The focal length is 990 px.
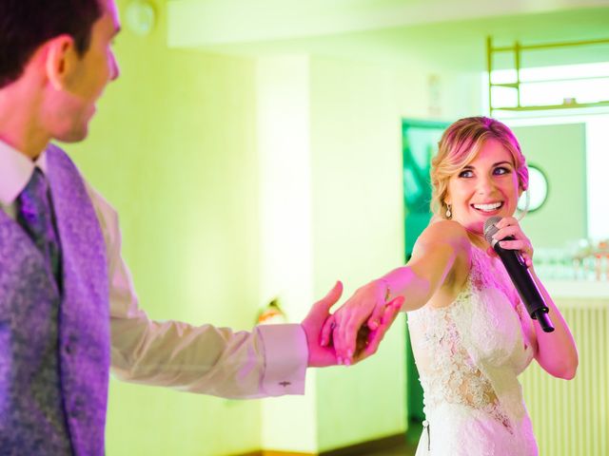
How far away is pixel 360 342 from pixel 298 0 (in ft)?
12.9

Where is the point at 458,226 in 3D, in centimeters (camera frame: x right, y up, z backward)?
(38, 0, -246)

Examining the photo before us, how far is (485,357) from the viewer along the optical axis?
8.07 feet

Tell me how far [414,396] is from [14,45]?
683 cm

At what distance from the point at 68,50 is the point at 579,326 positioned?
478cm

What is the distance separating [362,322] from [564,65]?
558 cm

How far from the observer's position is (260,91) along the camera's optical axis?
651 centimetres

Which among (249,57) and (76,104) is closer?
(76,104)

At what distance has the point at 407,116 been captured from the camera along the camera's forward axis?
24.0 ft

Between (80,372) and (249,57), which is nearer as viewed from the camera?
(80,372)

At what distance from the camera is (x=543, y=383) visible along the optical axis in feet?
18.8

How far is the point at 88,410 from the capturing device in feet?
4.61

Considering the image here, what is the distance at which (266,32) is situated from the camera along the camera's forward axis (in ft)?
18.7

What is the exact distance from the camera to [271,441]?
6496 mm

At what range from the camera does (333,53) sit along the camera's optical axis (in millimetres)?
6270

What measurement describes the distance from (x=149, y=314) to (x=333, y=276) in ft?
4.50

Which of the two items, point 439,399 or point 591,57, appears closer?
point 439,399

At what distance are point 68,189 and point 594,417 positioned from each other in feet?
15.8

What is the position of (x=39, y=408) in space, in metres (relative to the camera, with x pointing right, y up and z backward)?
(-0.36, -0.25, -1.33)

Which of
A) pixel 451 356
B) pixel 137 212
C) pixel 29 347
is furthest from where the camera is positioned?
pixel 137 212

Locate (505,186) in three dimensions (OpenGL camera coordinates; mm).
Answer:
(525, 108, -2576)

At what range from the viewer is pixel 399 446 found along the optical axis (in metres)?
6.99

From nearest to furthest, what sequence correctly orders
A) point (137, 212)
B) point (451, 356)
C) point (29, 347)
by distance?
point (29, 347) < point (451, 356) < point (137, 212)
